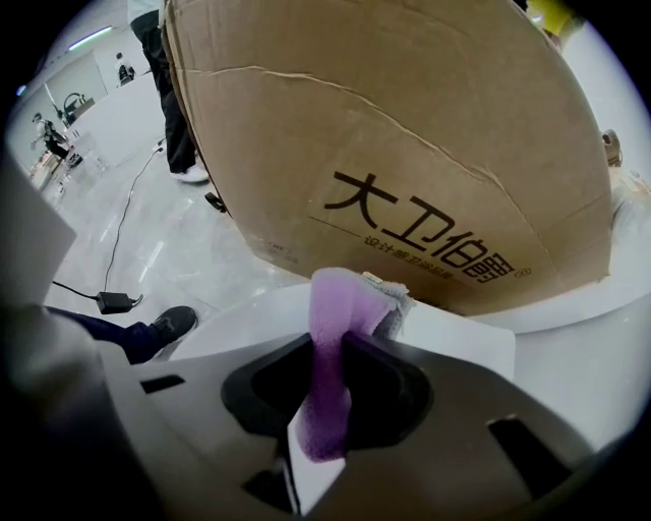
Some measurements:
Operator: Along the viewing direction, how far away is point (362,119)? [meters]
Robot: 0.102m
Operator: Find a cardboard box. Give the pixel, then the depth in meters. If something is missing from the image, reply "NOT_FOUND".
Robot: (407,133), 0.100m
Operator: At which pixel can you see a purple cloth, and how far away, in meters? If something is missing from the image, reply "NOT_FOUND".
Robot: (341,300), 0.106m
